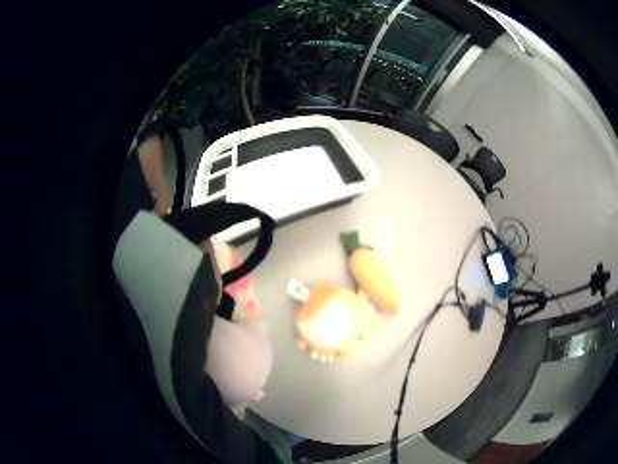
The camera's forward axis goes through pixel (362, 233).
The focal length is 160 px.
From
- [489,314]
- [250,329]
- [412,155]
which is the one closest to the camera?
[250,329]

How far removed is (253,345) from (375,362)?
0.264 m

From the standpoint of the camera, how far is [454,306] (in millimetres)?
358

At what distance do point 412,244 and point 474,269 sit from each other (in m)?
0.251

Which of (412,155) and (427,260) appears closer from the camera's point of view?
(427,260)

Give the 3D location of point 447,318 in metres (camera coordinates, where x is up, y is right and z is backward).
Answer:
(-0.222, 0.224, -0.341)

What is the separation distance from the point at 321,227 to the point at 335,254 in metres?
0.071

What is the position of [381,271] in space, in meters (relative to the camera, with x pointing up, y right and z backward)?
(-0.074, 0.037, -0.303)

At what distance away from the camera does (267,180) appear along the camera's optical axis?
30.9 centimetres

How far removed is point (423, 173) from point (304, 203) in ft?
1.558

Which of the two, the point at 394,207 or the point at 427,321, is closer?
the point at 427,321

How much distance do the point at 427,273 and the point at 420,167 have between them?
0.396m

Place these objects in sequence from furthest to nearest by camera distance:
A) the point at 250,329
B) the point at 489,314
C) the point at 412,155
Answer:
the point at 412,155 → the point at 489,314 → the point at 250,329

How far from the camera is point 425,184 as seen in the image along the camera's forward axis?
50.5 cm

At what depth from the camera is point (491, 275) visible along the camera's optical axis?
0.426 meters

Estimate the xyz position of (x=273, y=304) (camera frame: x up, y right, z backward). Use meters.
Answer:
(-0.140, -0.177, -0.263)

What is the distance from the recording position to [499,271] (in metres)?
0.400

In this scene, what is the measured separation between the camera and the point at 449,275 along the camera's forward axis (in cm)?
38.9

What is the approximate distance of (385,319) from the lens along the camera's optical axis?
312mm

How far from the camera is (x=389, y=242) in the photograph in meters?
0.378

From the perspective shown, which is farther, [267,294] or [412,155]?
[412,155]

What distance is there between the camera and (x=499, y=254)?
0.393 meters

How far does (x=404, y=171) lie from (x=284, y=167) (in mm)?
378
